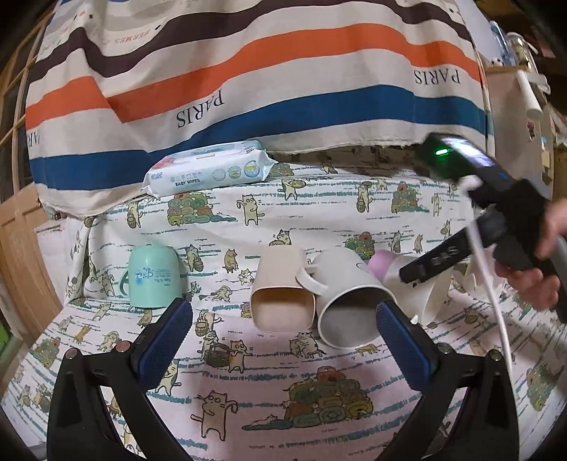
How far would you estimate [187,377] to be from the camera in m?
0.171

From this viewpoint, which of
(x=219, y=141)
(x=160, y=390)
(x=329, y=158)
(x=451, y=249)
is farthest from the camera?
(x=329, y=158)

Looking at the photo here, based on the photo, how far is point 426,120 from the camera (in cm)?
35.0

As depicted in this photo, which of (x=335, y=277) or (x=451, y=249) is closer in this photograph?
(x=451, y=249)

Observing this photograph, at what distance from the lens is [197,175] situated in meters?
0.303

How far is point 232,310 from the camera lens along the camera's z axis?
0.271 meters

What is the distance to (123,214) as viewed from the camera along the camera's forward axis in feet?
0.967

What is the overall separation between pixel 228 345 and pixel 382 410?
0.172 metres

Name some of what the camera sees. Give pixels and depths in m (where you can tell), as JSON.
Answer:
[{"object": "beige square cup", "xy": [283, 294]}, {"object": "mint cup", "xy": [152, 277], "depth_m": 0.264}, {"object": "striped cloth", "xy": [247, 71], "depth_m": 0.309}]

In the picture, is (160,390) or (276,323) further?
(276,323)

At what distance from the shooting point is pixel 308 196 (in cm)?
34.5

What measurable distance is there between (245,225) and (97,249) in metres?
0.283

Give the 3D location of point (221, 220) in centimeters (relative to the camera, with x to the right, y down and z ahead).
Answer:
(-9.7, -2.7, 33.7)

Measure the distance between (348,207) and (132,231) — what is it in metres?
0.374

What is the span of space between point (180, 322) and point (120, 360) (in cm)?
4.3

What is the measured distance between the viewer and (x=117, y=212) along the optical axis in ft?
0.961

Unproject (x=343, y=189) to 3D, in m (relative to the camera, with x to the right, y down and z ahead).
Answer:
(0.104, -0.079, 0.353)

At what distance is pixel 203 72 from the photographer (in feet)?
1.031
